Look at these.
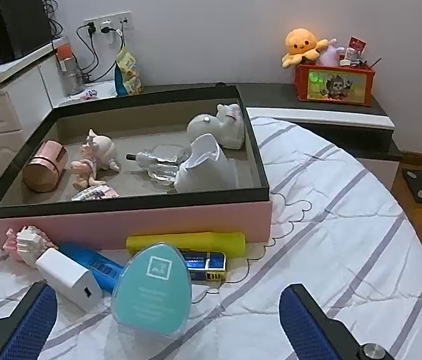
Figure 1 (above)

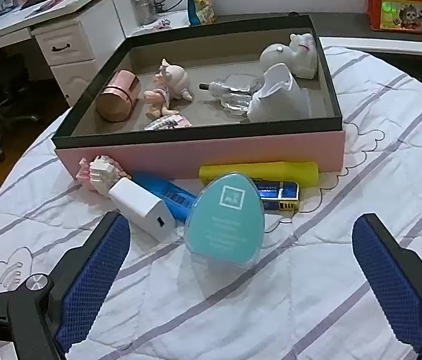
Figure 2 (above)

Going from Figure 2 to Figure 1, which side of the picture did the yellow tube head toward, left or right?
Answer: Left.
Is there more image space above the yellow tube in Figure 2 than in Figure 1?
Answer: No.
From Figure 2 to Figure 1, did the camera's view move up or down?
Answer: Up.
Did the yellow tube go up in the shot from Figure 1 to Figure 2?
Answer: Yes.
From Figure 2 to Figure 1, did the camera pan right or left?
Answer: Right.
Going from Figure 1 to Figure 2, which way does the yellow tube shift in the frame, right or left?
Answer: Right.
